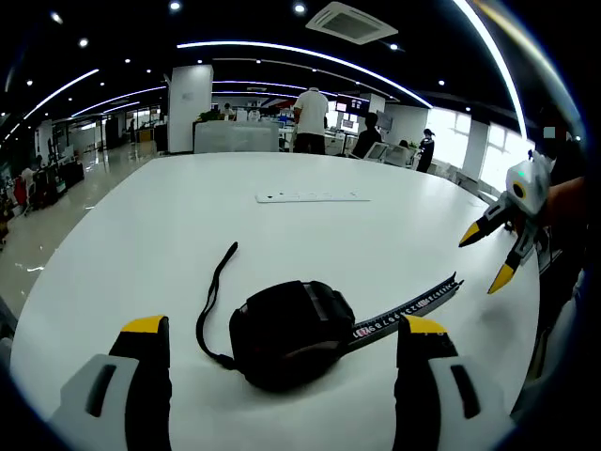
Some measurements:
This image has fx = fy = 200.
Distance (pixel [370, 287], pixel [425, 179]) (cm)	120
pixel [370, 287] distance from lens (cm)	23
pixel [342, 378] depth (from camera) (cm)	13
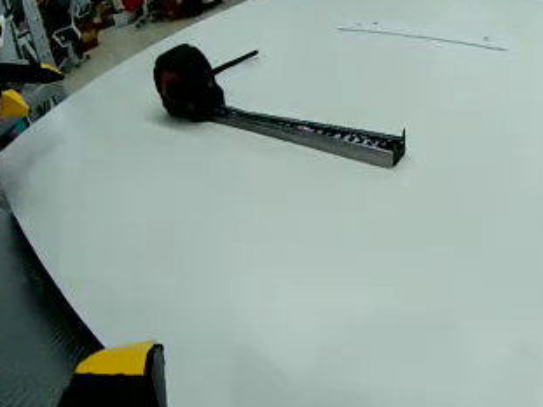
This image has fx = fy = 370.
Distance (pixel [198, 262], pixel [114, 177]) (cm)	19
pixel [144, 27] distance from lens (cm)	432
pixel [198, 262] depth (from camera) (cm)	27
